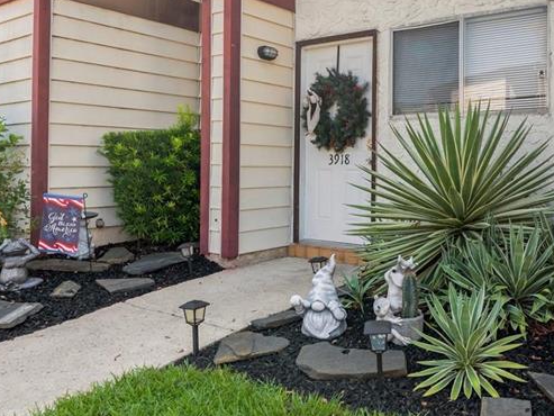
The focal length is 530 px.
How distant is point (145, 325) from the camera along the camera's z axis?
4198mm

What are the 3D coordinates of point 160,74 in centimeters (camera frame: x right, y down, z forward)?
(-136, -163, 662)

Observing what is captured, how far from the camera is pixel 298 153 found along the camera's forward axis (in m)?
6.15

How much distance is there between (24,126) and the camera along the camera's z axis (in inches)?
232

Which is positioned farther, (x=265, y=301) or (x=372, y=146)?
(x=372, y=146)

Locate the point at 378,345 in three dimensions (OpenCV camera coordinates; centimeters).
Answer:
(53, 70, 272)

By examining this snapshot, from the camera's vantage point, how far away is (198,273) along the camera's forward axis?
5.44 metres

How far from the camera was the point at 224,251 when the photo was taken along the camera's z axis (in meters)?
5.58

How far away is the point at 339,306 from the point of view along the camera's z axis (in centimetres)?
353

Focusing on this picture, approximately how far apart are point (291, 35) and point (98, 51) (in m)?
2.08

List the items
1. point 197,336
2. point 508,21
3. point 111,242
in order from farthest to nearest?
point 111,242 > point 508,21 > point 197,336

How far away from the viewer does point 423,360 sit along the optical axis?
300 centimetres

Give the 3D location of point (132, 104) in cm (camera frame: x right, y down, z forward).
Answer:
(-160, -122, 641)

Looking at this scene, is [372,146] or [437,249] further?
[372,146]

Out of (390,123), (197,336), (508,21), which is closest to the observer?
(197,336)

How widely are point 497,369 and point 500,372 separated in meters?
0.05

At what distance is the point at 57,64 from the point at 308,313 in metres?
3.93

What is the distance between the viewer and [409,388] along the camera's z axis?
2.73 metres

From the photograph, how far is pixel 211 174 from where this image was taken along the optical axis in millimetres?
5677

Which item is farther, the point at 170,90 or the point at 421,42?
the point at 170,90

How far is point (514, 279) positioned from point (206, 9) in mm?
4195

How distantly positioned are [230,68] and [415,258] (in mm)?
2913

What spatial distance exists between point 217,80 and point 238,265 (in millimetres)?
1924
